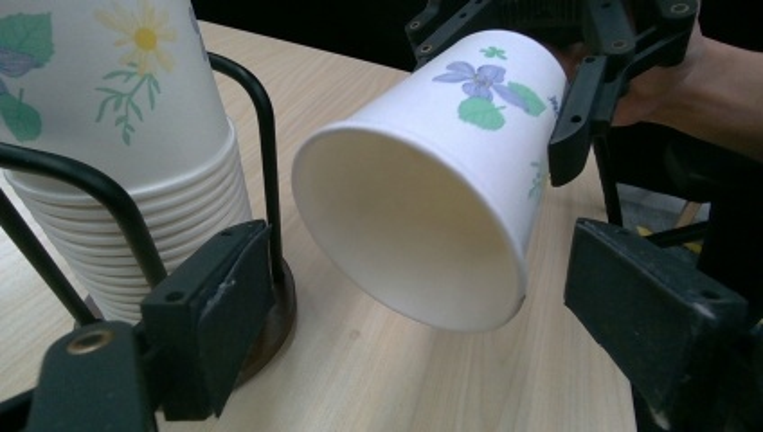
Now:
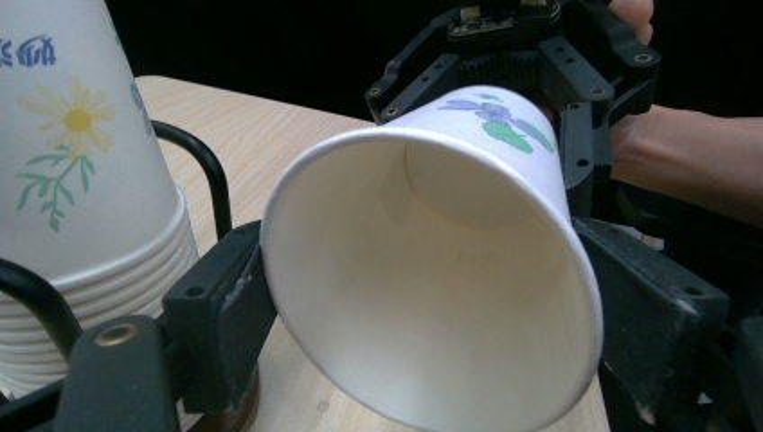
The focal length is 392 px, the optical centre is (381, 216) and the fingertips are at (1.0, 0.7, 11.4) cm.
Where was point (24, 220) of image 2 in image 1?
[101, 132]
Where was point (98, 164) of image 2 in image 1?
[162, 83]
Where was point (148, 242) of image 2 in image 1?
[204, 163]
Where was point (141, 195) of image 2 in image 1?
[198, 117]
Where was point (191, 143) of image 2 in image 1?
[241, 73]
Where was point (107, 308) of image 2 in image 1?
[172, 220]
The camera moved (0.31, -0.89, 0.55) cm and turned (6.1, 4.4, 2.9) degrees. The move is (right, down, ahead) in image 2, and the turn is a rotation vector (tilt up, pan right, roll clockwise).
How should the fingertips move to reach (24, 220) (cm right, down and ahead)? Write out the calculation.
Same point in image 1: (101, 132)
Lens distortion: small
Without the rotation = (101, 132) rotated by (-6.1, -4.4, -2.9) degrees = (55, 187)
Disparity in y = 187 - 220 = -33 px
Pixels from centre = 187 - 216 = -29 px
Depth = (focal length * move down - pixels from centre * move ahead) / disparity = (392 * (-0.89) - (-29) * 0.55) / (-33) = (-348.88 - (-15.95)) / (-33) = -332.93 / (-33) = 10.1 cm
Right of the camera = (x - centre x) * depth / focal length = (24 - 381) * 10.1 / 392 = -9.2 cm
Down from the camera = (y - centre y) * depth / focal length = (220 - 216) * 10.1 / 392 = 0.1 cm
Offset = (right, down, depth) - fingertips = (-9.2, 0.1, 10.1) - (1.0, 0.7, 11.4) = (-10.2, -0.6, -1.3) cm
Between the fingers? no
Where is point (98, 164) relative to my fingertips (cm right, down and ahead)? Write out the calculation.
Same point in image 1: (162, 83)
Lens distortion: small
Without the rotation = (162, 83) rotated by (-6.1, -4.4, -2.9) degrees = (122, 135)
Disparity in y = 135 - 164 = -29 px
Pixels from centre = 135 - 216 = -81 px
Depth = (focal length * move down - pixels from centre * move ahead) / disparity = (392 * (-0.89) - (-81) * 0.55) / (-29) = (-348.88 - (-44.55)) / (-29) = -304.33 / (-29) = 10.5 cm
Right of the camera = (x - centre x) * depth / focal length = (98 - 381) * 10.5 / 392 = -7.6 cm
Down from the camera = (y - centre y) * depth / focal length = (164 - 216) * 10.5 / 392 = -1.4 cm
Offset = (right, down, depth) - fingertips = (-7.6, -1.4, 10.5) - (1.0, 0.7, 11.4) = (-8.6, -2.1, -0.9) cm
Between the fingers? no
